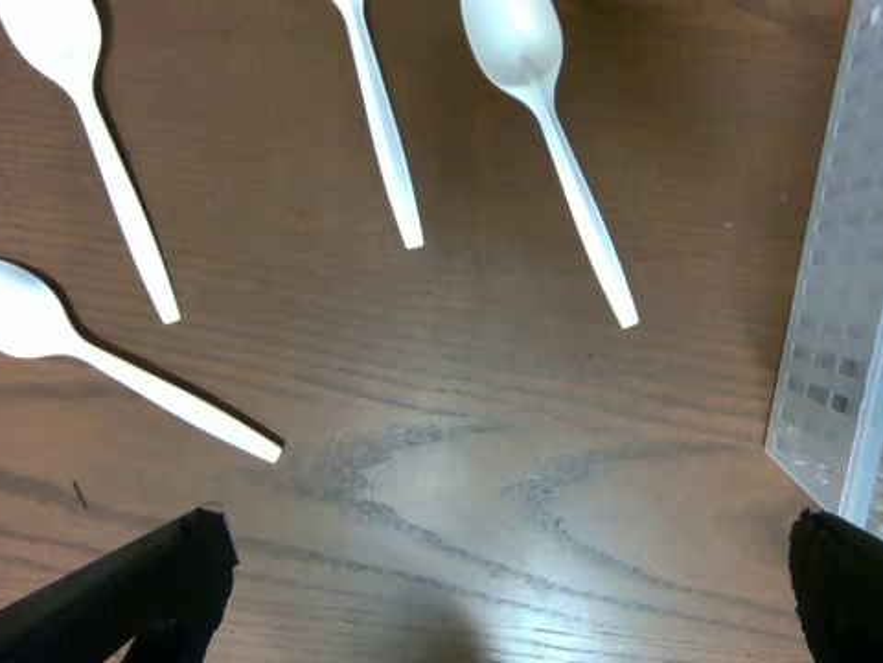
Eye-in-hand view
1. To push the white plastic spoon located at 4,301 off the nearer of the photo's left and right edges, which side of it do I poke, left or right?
Right
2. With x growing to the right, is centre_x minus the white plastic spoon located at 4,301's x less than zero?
No
